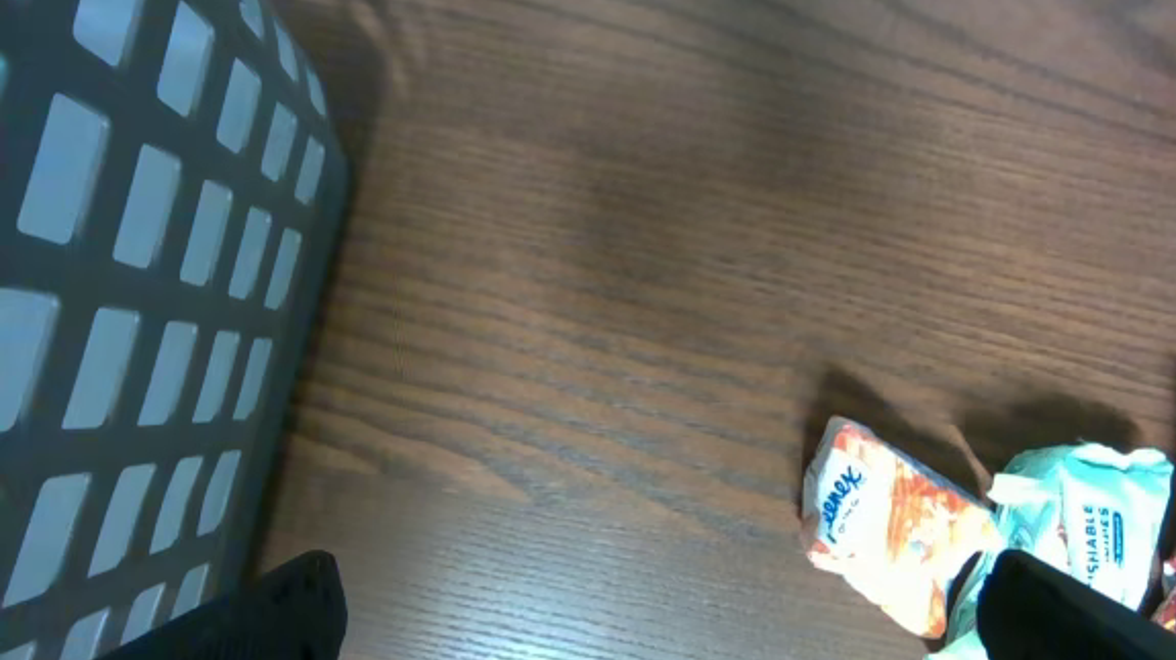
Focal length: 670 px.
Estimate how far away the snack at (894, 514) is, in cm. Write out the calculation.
Actual size ≈ 4.8 cm
Endpoints: (848, 584), (926, 466)
Size in pixels = √((926 − 848)² + (584 − 466)²) = 141 px
Distance = focal length × actual size ÷ size in pixels = 670 × 4.8 ÷ 141 = 22.8 cm
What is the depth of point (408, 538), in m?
0.254
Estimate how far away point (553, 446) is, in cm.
25.8
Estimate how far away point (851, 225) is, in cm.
26.9
